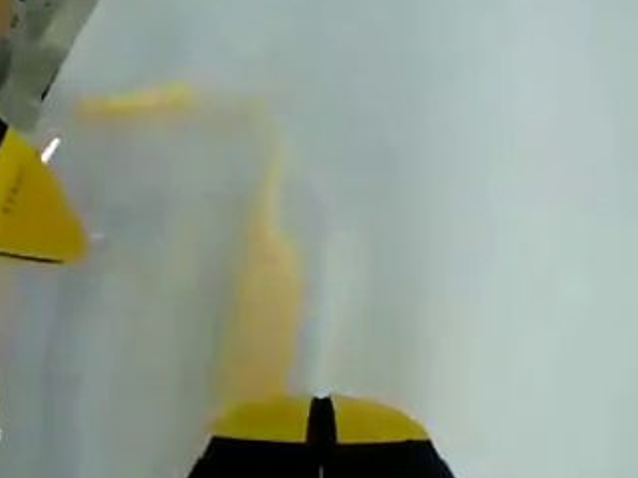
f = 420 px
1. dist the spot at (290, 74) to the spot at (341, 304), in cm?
Approximately 13.1 centimeters
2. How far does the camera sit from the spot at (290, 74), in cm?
Approximately 22.2 centimeters
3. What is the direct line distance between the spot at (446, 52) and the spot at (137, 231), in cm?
Approximately 19.4 centimeters
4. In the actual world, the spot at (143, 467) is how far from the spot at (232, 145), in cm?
Approximately 17.4 centimeters
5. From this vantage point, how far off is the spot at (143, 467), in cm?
Approximately 17.4 centimeters
